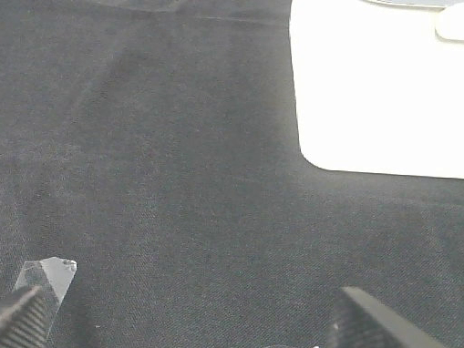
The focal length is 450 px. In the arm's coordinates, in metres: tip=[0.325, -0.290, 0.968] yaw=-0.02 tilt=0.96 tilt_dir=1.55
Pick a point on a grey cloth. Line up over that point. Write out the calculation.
Grey cloth: at (116, 137)
Going straight down, the gripper lands: below the picture
Error right in the picture ≈ -0.072 m
Error up in the picture ≈ 0.319 m
Picture right, in the arm's axes = (cos(yaw), sin(yaw)) = (cos(-0.02), sin(-0.02)) = (1.000, -0.020)
Picture up, in the arm's axes = (-sin(yaw), cos(yaw)) = (0.020, 1.000)
Move = error right × picture right + error up × picture up = -0.072 × (1.000, -0.020) + 0.319 × (0.020, 1.000) = (-0.066, 0.320) m
Goal = tip + move = (0.325, -0.290) + (-0.066, 0.320) = (0.259, 0.030) m
Distance to move = √((-0.066)² + 0.320²) = 0.327 m
Lined up before moving (within 0.02 m)? 0.327 ≥ 0.02, so no
